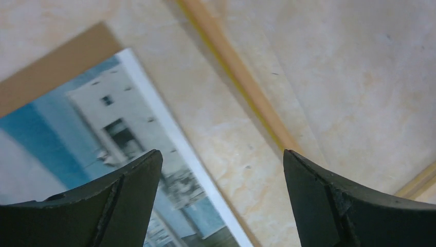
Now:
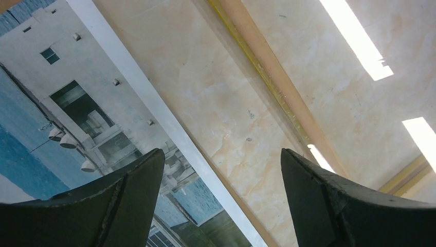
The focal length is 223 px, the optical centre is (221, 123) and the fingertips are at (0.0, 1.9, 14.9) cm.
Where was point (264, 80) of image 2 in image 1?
[260, 120]
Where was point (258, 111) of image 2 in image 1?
[256, 145]
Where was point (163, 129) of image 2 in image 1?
[181, 156]
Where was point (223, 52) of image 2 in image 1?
[229, 99]
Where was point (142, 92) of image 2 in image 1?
[167, 127]
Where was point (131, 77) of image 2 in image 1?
[161, 117]
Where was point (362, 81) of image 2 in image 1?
[342, 123]
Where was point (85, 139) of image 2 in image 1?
[123, 161]
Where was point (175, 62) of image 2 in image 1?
[193, 105]
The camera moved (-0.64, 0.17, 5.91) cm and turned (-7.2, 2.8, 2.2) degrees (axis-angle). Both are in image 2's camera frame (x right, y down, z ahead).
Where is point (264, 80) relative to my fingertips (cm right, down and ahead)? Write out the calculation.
Same point in image 1: (260, 120)
Lens distortion: small, but the point shifts too little to triangulate reliably
Depth ≈ 20.6 cm
Right of the camera = (x - centre x) × depth / focal length = (264 - 221) × 20.6 / 223 = 4.0 cm
Down from the camera = (y - centre y) × depth / focal length = (80 - 123) × 20.6 / 223 = -4.0 cm
From the fingertips = (right, down, depth) - fingertips = (4.0, -4.0, 20.6) - (0.0, 1.9, 14.9) = (4.0, -5.9, 5.7) cm
If I closed now, would that point be between the fingertips? no
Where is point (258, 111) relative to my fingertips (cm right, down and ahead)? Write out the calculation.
Same point in image 1: (256, 145)
Lens distortion: small
Corrected for the turn = (256, 145) rotated by (7.2, -2.8, -2.2) degrees = (245, 116)
Parallax in x = 245 - 258 = -13 px
Pixels from centre = 245 - 221 = 24 px
Depth = (focal length × move right - pixels from centre × move ahead) / parallax = (223 × (-0.64) - 24 × 5.91) / (-13) = (-142.72 - 141.84) / (-13) = -284.56 / (-13) = 21.9 cm
Right of the camera = (x - centre x) × depth / focal length = (258 - 221) × 21.9 / 223 = 3.6 cm
Down from the camera = (y - centre y) × depth / focal length = (111 - 123) × 21.9 / 223 = -1.2 cm
From the fingertips = (right, down, depth) - fingertips = (3.6, -1.2, 21.9) - (0.0, 1.9, 14.9) = (3.6, -3.1, 7.0) cm
If I closed now, would that point be between the fingertips? no
